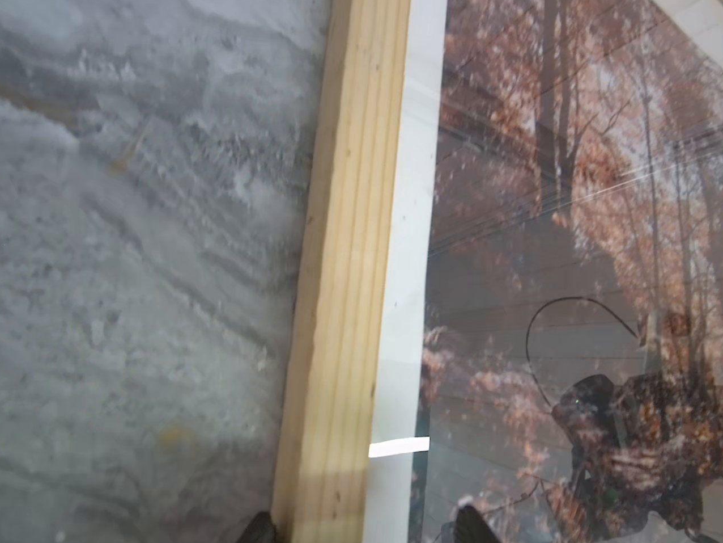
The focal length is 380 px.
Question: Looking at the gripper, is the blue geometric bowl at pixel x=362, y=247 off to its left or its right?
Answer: Not in the image

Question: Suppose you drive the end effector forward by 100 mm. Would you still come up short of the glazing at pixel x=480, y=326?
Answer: No

